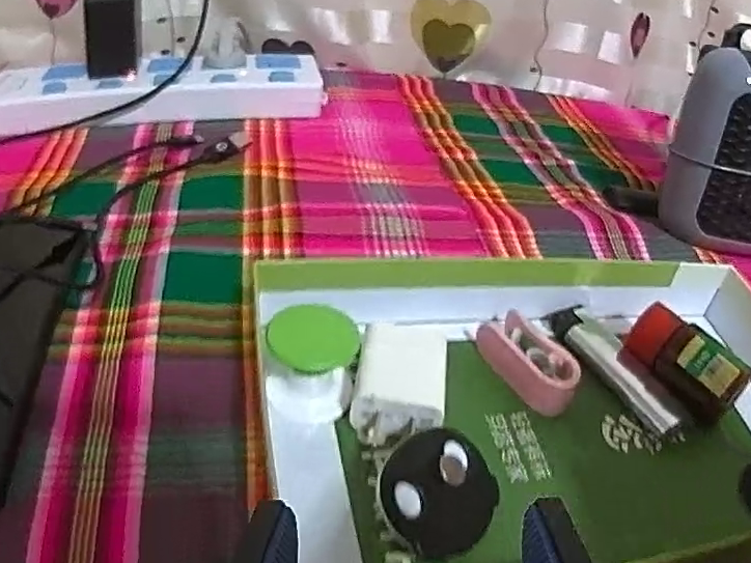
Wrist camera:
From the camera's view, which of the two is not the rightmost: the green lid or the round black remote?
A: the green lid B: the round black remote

A

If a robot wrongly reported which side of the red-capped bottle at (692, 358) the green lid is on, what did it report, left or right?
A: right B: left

A

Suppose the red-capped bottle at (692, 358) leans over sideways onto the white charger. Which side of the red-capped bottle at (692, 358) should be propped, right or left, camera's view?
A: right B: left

B

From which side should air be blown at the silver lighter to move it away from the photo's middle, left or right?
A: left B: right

A

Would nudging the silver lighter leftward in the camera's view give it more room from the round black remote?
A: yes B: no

B

